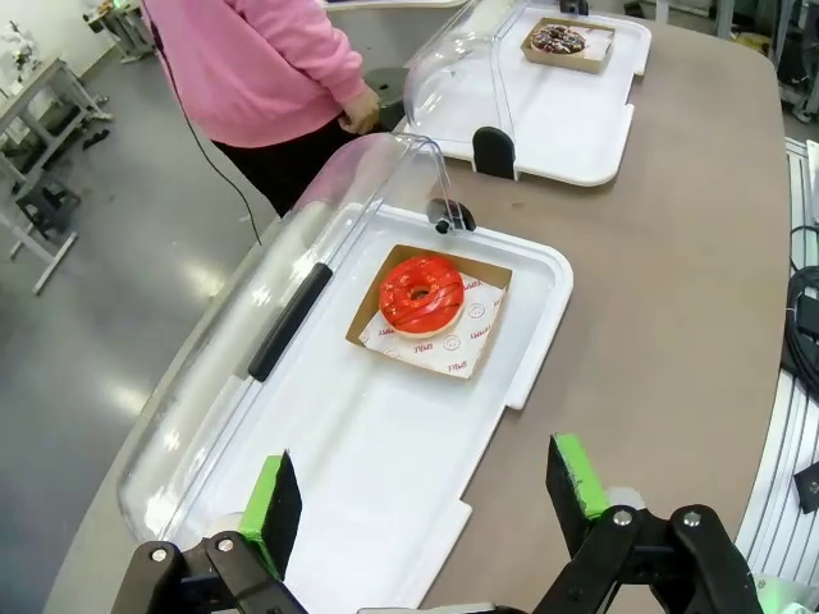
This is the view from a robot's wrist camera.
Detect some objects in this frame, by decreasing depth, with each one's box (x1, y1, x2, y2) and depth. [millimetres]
1. chocolate sprinkle donut: [531, 24, 586, 55], 650 mm
2. clear plastic lid: [404, 0, 554, 143], 626 mm
3. brown cardboard box: [521, 18, 616, 73], 614 mm
4. white plastic tray: [407, 8, 651, 187], 592 mm
5. red frosted donut: [379, 256, 465, 338], 492 mm
6. brown cardboard box: [346, 244, 512, 349], 487 mm
7. black cable coil: [784, 266, 819, 399], 482 mm
8. white plastic tray: [173, 206, 573, 614], 440 mm
9. clear plastic lid: [118, 134, 465, 541], 303 mm

